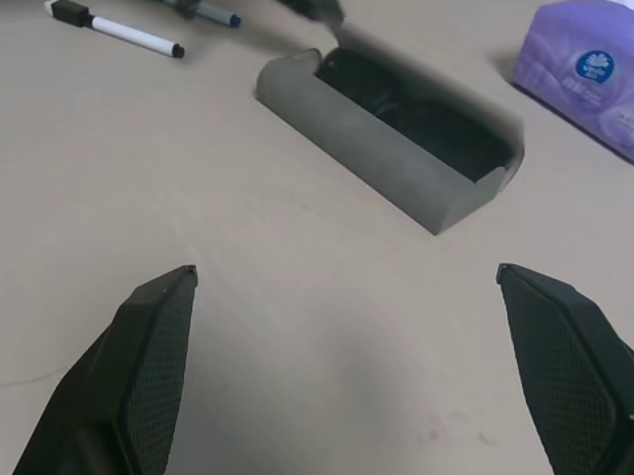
* **the lid at (379, 160) or the point at (83, 50) in front:** The lid at (379, 160).
* **distance from camera to the point at (450, 203):** 277 millimeters.
* **deeper of the point at (282, 322) and the point at (268, 435):** The point at (282, 322).
* **est. distance the point at (278, 295) to the lid at (379, 160):** 105 millimeters.
* **depth to the point at (212, 211):** 281 millimeters.
* **the point at (278, 295) depth value:** 248 millimeters.
